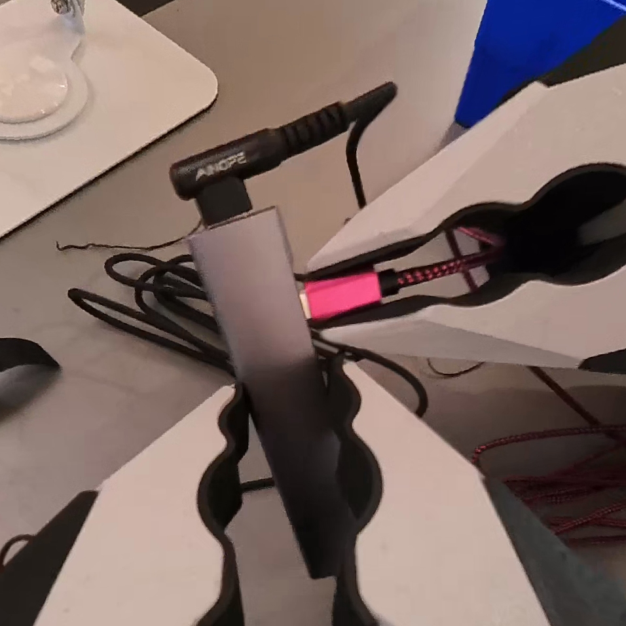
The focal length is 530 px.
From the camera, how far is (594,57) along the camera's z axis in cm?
13.6

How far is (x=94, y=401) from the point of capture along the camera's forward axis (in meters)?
0.265

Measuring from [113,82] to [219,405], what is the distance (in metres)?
0.349

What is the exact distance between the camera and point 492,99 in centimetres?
40.4

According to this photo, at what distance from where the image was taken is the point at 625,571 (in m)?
0.246

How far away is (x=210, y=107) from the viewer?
404 mm

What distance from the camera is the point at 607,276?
5.26 inches

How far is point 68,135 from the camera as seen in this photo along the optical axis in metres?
0.365

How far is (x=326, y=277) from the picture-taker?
13.4 cm

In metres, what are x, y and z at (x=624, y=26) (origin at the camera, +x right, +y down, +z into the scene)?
(0.069, -0.059, 0.138)

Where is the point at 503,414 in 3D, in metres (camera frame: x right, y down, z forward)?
(0.105, 0.060, 0.290)

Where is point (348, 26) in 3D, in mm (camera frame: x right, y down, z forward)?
(27, -209, 476)

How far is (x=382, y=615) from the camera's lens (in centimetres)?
6.3
